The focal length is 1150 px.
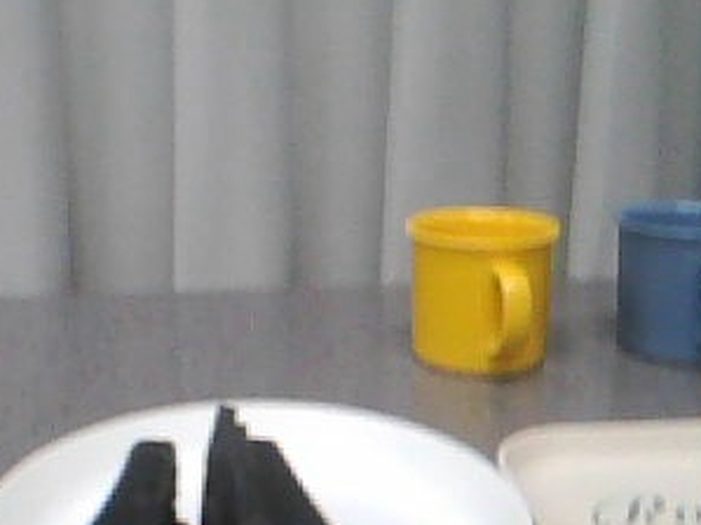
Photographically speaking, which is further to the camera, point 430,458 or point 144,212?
point 144,212

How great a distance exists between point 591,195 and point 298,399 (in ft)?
0.947

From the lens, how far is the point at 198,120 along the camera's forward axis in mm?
708

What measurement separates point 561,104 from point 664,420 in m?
0.282

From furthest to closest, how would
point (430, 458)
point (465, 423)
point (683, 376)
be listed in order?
1. point (683, 376)
2. point (465, 423)
3. point (430, 458)

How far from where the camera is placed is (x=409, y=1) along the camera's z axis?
710 mm

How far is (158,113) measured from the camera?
2.345ft

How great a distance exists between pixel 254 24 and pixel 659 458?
0.362 meters

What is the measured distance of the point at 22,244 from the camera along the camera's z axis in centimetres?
71.0

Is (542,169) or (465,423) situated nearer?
(465,423)

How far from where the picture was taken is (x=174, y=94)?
70.6 centimetres

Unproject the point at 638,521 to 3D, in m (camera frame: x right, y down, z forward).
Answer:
(0.101, 0.092, 0.427)

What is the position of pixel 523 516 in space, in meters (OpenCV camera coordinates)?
(0.056, 0.083, 0.387)

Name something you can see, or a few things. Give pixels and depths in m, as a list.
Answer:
- blue mug (692,282): 0.586 m
- round shallow white plate (380,512): 0.431 m
- yellow mug (484,289): 0.567 m

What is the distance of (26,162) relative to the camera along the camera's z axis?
0.698 m

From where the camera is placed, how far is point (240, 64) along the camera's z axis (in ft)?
2.308

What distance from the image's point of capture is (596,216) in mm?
756

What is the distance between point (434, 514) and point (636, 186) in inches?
15.25
